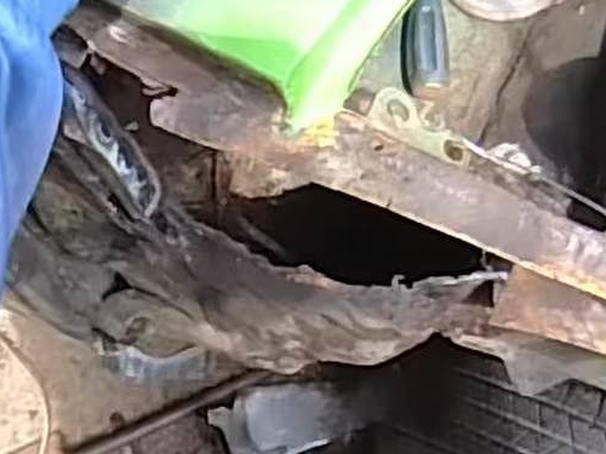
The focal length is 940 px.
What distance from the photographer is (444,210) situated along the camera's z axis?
0.479 m

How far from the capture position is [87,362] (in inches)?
58.11

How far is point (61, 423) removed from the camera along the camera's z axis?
1.444 meters

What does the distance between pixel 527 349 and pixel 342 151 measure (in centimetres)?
23.3

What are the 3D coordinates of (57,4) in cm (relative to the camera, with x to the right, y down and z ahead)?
(-8.2, -7.5, 31.6)

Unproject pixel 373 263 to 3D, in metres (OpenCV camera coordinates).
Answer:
(0.081, 0.039, 1.053)

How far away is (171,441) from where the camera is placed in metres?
1.419

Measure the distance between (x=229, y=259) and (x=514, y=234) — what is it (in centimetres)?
21.8

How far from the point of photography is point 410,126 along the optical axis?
1.803 feet

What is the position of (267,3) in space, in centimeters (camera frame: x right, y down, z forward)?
(-1.8, -11.6, 47.8)

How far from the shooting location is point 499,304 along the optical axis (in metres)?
0.530

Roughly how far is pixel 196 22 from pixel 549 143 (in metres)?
0.232

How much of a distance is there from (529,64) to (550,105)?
0.040 metres

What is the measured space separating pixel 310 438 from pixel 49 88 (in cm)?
117.6

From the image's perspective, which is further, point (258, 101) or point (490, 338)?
point (490, 338)

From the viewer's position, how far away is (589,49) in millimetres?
584

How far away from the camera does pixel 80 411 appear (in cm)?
145.8

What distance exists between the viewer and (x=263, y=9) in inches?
18.79

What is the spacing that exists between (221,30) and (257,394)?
3.329 feet
